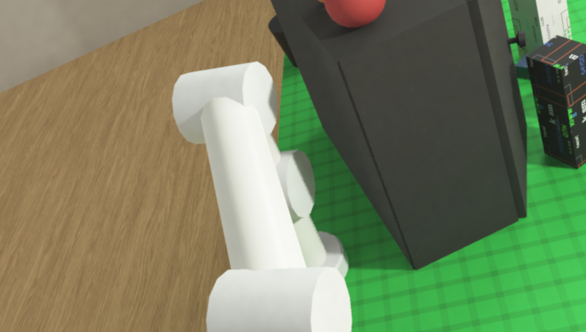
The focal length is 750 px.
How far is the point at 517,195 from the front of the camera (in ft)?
3.74

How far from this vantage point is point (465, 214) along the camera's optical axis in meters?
1.13

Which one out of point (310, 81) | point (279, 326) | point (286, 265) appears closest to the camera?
point (279, 326)

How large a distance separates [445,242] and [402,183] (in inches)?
5.83

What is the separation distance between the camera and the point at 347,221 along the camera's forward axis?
1308mm

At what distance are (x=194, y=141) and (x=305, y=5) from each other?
0.26m

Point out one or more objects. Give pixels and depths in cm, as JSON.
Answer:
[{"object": "box", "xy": [564, 99], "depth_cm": 113.0}]

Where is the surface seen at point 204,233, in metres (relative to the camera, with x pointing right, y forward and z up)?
(-0.321, 2.718, -0.247)

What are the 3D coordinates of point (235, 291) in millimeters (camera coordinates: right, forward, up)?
(-56, 715, -120)

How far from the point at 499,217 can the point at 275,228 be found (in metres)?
0.50

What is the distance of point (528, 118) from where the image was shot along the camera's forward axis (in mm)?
1350

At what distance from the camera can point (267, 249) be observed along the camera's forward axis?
756mm

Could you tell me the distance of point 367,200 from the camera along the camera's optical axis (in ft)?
4.37

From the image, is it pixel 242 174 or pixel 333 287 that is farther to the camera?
pixel 242 174

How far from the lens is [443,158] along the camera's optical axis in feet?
3.49

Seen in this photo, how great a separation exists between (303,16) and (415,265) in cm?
41.7

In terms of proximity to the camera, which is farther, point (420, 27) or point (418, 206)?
point (418, 206)

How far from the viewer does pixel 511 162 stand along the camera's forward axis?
1101 millimetres
